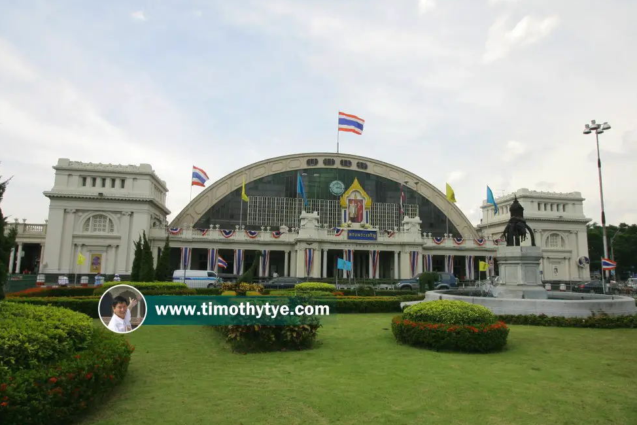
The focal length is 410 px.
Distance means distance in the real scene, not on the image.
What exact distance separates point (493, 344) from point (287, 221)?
1965 inches

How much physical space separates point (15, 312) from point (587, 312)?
66.9ft

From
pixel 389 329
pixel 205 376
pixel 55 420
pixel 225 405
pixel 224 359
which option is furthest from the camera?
pixel 389 329

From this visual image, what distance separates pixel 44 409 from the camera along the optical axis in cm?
620

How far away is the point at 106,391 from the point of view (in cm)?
788

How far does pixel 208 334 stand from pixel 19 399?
9634 millimetres

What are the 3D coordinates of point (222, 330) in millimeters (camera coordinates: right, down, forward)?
(-3386, 4170, 14551)

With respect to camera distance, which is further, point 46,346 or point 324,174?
point 324,174

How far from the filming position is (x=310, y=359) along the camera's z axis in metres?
11.3

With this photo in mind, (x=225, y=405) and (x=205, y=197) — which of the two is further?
(x=205, y=197)

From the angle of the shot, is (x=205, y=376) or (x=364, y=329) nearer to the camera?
(x=205, y=376)

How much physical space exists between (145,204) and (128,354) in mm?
48472

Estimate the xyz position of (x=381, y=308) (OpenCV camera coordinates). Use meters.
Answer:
(3.82, 5.82, 24.53)

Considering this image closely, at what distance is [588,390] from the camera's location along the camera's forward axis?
834cm

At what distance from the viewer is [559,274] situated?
64.3 meters

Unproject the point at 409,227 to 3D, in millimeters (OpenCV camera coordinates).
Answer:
(12315, 2103, 55162)

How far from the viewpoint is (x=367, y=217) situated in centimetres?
6152

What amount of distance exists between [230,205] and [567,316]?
4994cm

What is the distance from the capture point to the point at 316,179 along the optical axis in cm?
6347

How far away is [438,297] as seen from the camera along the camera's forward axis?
21226 mm

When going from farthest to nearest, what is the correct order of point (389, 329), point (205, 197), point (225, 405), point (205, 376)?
point (205, 197) → point (389, 329) → point (205, 376) → point (225, 405)

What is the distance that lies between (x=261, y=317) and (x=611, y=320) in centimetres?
1491

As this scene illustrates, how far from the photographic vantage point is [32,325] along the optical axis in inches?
299
